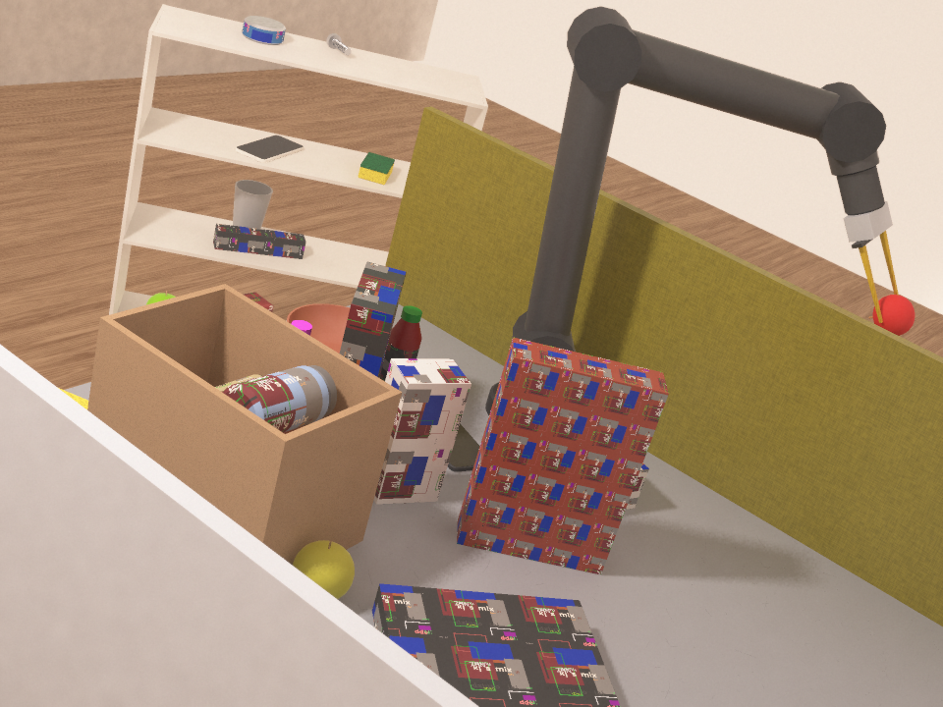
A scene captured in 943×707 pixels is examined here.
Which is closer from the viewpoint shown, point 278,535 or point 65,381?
point 278,535

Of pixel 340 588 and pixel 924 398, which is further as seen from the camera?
pixel 924 398

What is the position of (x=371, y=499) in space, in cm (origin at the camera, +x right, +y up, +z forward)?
(-12.3, -17.9, 158.7)

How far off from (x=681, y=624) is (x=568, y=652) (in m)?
0.23

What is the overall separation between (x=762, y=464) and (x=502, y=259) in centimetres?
53.0

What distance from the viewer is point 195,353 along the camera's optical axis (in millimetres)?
1654

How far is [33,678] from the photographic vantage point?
44.58 inches

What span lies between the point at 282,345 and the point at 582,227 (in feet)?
1.58

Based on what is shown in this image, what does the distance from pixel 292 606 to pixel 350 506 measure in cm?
65.0

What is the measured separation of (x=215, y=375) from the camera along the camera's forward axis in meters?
1.69

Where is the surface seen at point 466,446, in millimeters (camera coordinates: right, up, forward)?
(-8, -134, 1868)

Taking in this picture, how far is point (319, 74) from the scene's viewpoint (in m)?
6.44

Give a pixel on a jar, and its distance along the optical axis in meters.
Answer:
[288,397], 1.474 meters

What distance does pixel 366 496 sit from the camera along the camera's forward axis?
1573 millimetres

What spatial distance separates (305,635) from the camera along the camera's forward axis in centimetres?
89.9

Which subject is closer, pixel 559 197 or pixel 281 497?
pixel 281 497

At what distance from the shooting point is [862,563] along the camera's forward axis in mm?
1834

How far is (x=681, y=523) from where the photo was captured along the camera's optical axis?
1.85 metres
